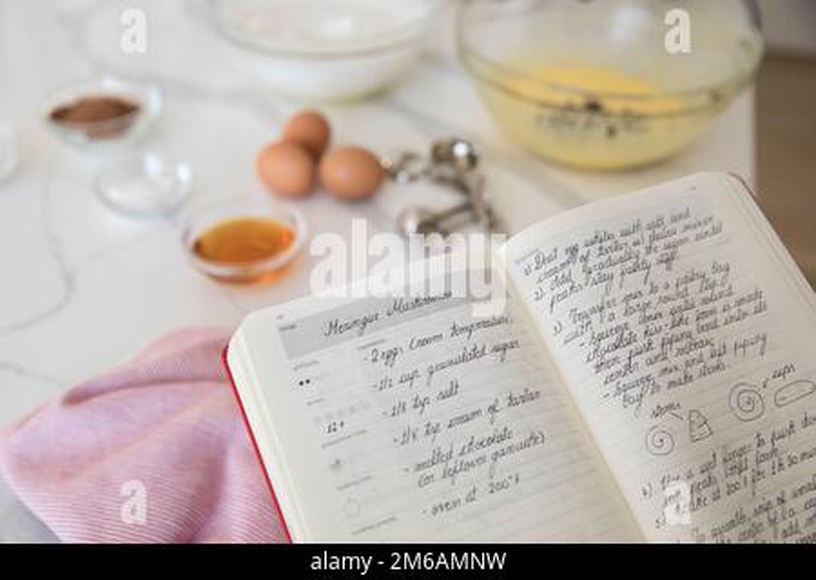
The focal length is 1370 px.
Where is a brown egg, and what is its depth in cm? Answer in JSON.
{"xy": [350, 173], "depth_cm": 89.7}
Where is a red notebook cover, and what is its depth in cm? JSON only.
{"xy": [254, 446], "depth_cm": 65.3}
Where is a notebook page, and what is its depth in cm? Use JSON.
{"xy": [421, 428], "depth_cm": 65.3}
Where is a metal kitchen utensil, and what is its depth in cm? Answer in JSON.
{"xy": [445, 173], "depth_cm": 93.8}
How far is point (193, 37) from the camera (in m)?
1.084
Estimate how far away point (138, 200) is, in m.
0.922
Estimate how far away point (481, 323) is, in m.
0.673
